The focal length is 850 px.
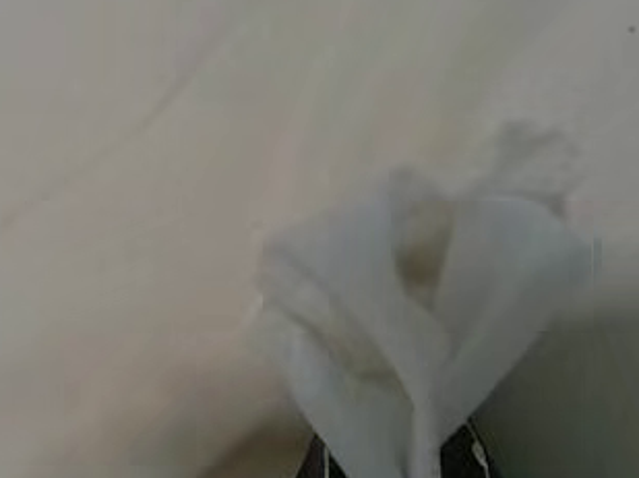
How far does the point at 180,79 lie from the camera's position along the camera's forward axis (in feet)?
0.455

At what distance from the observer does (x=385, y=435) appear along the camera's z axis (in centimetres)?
7.8

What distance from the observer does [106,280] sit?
129 mm

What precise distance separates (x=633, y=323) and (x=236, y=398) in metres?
0.053

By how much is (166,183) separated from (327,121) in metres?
0.027

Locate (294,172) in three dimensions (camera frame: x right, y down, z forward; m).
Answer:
(-0.004, -0.009, 0.122)

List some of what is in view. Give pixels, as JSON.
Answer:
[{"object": "crumpled white tissue", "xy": [420, 272]}]

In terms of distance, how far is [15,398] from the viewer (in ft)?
0.429

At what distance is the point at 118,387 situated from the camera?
0.120 meters

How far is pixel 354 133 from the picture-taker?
12.1cm

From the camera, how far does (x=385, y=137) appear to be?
119 mm

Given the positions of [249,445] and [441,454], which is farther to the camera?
[249,445]

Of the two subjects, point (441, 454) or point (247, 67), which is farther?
point (247, 67)

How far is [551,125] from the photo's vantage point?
0.110 meters

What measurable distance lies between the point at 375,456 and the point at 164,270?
0.184 feet

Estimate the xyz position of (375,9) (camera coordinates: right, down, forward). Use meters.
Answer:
(0.008, -0.033, 0.126)

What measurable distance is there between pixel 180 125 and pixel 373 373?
0.066 m
